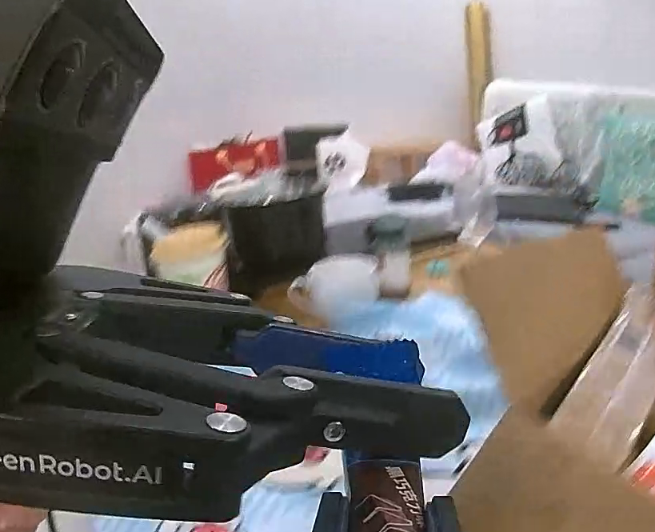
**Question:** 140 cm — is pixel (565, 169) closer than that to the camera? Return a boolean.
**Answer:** False

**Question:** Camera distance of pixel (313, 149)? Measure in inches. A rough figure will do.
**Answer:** Approximately 32 in.

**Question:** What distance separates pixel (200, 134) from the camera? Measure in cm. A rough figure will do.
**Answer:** Looks like 185 cm.

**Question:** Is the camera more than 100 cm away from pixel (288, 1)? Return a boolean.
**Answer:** True

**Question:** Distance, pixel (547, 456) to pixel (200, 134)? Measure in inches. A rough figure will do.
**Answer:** Around 74 in.

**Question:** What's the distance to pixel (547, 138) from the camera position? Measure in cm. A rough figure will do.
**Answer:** The depth is 185 cm.

